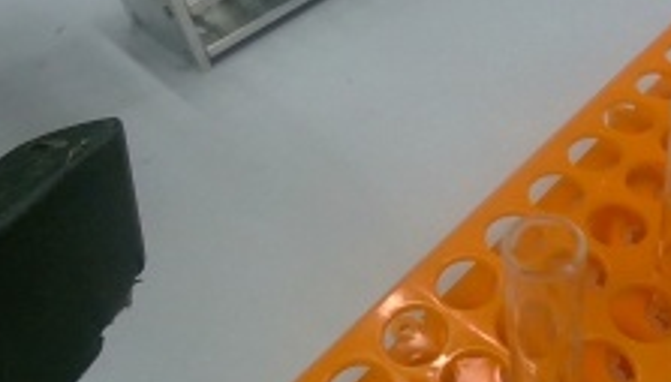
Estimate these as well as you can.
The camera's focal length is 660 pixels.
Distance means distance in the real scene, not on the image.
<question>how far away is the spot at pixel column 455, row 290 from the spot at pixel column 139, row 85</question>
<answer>approx. 26.8 centimeters</answer>
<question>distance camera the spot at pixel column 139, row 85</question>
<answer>approx. 39.7 centimeters</answer>
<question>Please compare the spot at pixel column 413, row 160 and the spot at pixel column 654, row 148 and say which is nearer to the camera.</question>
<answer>the spot at pixel column 654, row 148</answer>
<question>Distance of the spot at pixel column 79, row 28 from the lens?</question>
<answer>approx. 46.2 centimeters</answer>
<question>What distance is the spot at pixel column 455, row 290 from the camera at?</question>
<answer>approx. 19.5 centimeters</answer>
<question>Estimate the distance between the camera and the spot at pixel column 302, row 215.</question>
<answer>approx. 29.5 centimeters</answer>
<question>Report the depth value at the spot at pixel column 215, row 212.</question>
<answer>approx. 31.0 centimeters</answer>
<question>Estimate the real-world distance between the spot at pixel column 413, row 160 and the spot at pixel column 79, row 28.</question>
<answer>approx. 28.1 centimeters</answer>
